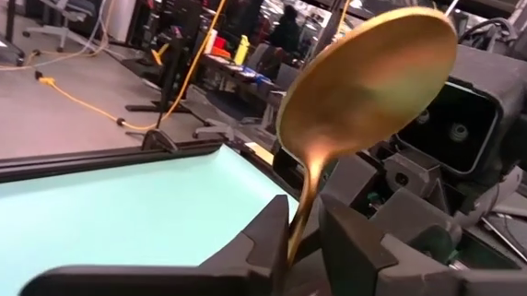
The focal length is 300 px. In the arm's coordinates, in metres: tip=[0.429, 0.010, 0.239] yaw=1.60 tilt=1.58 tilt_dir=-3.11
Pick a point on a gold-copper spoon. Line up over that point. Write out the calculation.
Gold-copper spoon: at (369, 87)
Spot straight below the gripper: (302, 206)
Error right in the image ≈ 0.002 m
Error up in the image ≈ 0.009 m
Image right, in the arm's axes = (cos(yaw), sin(yaw)) = (cos(1.60), sin(1.60)) = (-0.029, 1.000)
Image up, in the arm's axes = (-sin(yaw), cos(yaw)) = (-1.000, -0.029)
Move = error right × image right + error up × image up = 0.002 × (-0.029, 1.000) + 0.009 × (-1.000, -0.029) = (-0.009, 0.002) m
Goal = tip + move = (0.429, 0.010) + (-0.009, 0.002) = (0.420, 0.012) m
Length of the move = √((-0.009)² + 0.002²) = 0.009 m
Already lined up (within 0.02 m)? 0.009 < 0.02, so yes
